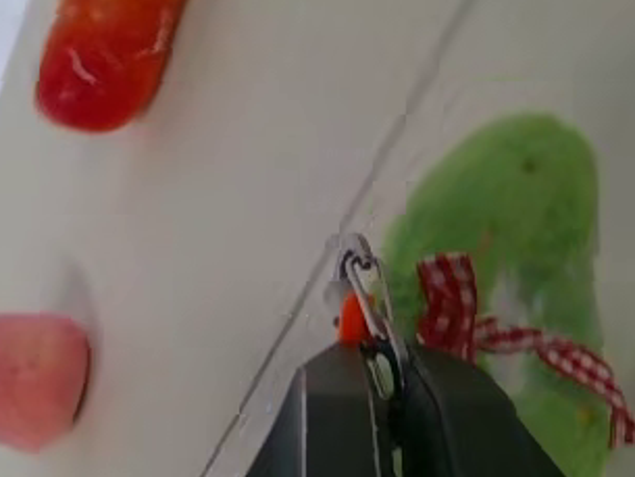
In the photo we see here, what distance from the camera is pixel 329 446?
69 millimetres

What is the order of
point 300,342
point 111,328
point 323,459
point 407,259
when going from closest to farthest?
1. point 323,459
2. point 407,259
3. point 300,342
4. point 111,328

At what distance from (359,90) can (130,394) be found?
159 mm

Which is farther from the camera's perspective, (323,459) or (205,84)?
(205,84)

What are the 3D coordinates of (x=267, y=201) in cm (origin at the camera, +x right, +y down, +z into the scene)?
(-1.7, -1.2, 28.0)

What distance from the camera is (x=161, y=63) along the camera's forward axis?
1.190 feet

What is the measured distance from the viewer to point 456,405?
0.076 metres

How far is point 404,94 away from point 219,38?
119 mm

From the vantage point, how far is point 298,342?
0.822 ft

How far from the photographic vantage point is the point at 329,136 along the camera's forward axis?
10.24 inches

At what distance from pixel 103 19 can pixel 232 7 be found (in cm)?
6.0

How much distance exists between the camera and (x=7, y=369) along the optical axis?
0.343 metres

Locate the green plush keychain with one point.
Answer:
(515, 230)

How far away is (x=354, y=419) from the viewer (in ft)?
0.240

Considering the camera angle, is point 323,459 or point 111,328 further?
point 111,328

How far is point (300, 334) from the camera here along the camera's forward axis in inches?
9.90

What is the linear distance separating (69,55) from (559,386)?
27.9cm

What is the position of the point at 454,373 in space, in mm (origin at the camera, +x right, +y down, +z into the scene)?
(14, 14, 82)
